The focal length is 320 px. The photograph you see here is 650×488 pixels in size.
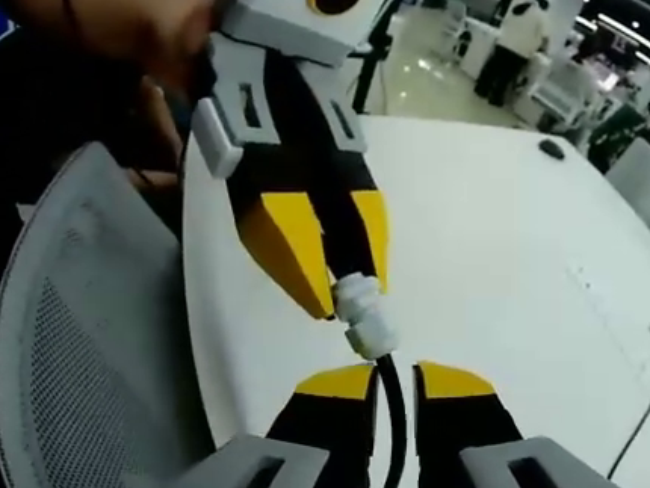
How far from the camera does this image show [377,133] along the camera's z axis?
0.60 meters

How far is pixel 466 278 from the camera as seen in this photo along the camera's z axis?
40.0 cm

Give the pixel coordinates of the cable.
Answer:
(398, 419)

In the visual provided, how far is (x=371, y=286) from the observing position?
0.12m

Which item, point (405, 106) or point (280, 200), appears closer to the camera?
point (280, 200)

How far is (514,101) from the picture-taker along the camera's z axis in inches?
117.10

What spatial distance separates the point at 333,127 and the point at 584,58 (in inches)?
133.87

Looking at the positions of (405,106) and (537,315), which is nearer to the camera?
(537,315)

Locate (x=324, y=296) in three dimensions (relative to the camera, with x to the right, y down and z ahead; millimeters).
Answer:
(-1, 19, 115)

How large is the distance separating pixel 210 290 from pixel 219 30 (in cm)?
26.9

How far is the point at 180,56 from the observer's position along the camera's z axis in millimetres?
134

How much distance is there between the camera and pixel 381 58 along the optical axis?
0.63 m

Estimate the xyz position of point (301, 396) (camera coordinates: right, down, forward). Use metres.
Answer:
(-0.008, 0.043, 0.084)

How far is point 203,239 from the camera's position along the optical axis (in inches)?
14.64

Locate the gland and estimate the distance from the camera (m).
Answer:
(360, 308), 0.116 m

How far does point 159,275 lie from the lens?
1.034 feet

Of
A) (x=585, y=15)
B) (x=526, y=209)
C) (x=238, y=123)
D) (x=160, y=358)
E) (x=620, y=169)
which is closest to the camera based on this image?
(x=238, y=123)

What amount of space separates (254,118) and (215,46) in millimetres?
42

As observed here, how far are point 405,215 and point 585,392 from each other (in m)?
0.38

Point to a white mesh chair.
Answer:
[82, 364]
